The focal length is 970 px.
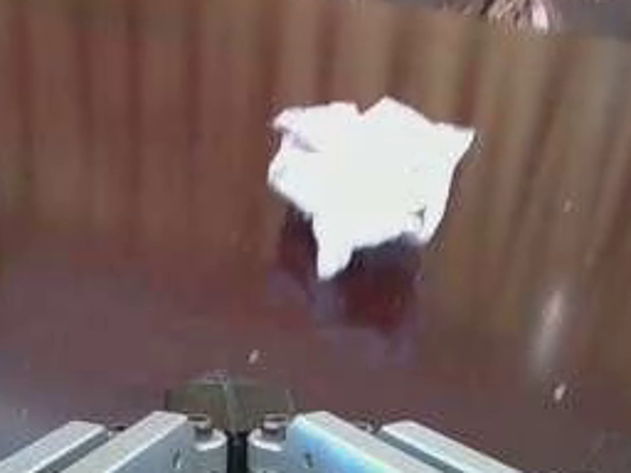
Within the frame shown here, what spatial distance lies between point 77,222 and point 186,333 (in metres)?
0.059

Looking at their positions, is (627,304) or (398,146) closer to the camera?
(627,304)

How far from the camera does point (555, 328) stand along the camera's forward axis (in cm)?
26.3

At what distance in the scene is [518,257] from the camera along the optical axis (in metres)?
0.288

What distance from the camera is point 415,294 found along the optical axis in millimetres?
270

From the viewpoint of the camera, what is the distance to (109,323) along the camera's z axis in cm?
24.7

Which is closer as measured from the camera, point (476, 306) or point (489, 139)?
point (476, 306)

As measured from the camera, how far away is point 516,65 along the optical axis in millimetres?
400

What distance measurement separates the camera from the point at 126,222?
0.285 m

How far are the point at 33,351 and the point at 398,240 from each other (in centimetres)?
11.2

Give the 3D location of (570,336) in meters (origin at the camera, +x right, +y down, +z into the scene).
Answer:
(0.065, 0.025, 0.262)

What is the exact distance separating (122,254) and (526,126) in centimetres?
16.1

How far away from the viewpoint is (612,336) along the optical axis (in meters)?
0.264

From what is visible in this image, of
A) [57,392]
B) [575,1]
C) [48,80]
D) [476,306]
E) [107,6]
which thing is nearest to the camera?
[57,392]

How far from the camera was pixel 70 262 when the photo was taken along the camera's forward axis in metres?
0.267

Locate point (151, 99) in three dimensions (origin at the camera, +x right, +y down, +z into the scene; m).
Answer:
(-0.061, -0.051, 0.354)

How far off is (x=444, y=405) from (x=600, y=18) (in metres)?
1.100

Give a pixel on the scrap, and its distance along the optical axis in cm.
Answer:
(370, 176), 30.1 cm
